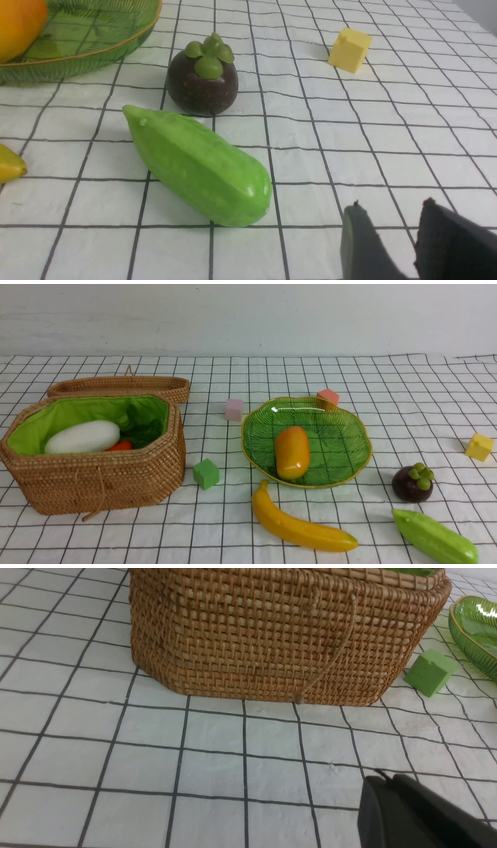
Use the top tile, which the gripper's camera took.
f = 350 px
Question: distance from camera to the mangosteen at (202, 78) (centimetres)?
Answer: It's roughly 30.1 cm from the lens.

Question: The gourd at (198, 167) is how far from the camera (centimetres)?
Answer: 22.4 cm from the camera.

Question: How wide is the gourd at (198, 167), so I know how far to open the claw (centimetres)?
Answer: About 5.0 cm, judging by the image.

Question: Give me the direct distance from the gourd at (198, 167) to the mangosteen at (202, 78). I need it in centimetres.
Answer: About 10.6 cm.

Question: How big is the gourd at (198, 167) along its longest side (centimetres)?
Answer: close to 12.1 cm

